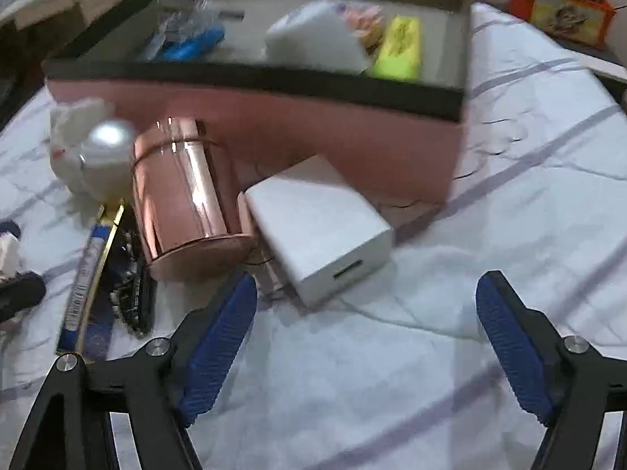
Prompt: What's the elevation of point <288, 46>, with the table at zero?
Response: 4.7 cm.

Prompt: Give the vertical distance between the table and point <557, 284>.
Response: 0.0 cm.

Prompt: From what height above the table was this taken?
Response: 12.0 cm.

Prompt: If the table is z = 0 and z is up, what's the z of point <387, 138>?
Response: 3.1 cm.

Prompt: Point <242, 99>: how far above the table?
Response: 4.0 cm.

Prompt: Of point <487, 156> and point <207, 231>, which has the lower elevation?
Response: Point <487, 156>.

